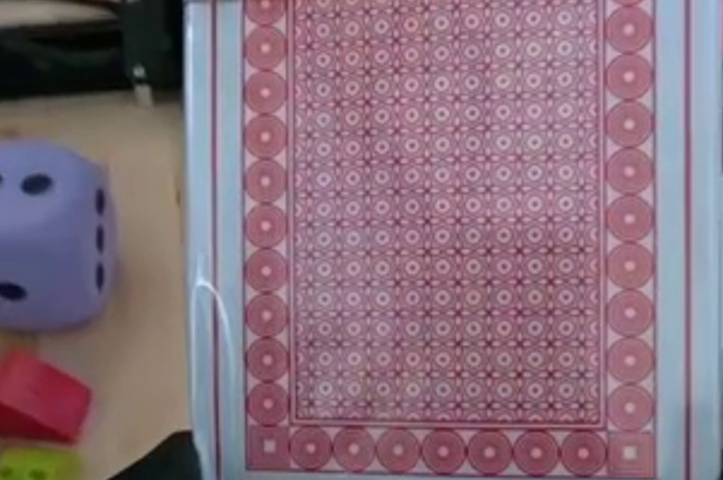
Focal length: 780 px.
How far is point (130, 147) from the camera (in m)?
0.56
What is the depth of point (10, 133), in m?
0.56
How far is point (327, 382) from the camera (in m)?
0.10
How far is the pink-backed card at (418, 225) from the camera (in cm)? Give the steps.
Real size ≈ 6.7 cm
Edges: (190, 225), (714, 225)
Apparent size = 714 − 190 = 524 px
Distance = focal length × real size ÷ apparent size = 780 × 6.7 ÷ 524 = 10.0 cm
